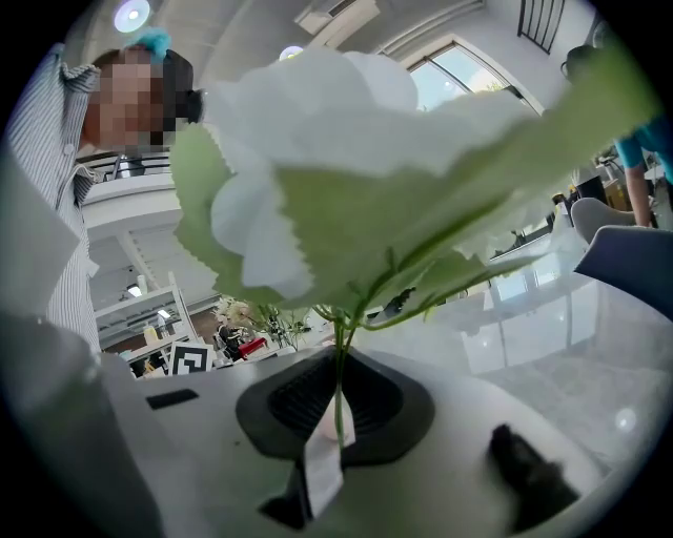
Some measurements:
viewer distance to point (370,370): 72mm
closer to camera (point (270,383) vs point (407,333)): point (270,383)
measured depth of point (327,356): 87mm
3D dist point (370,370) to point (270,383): 48mm
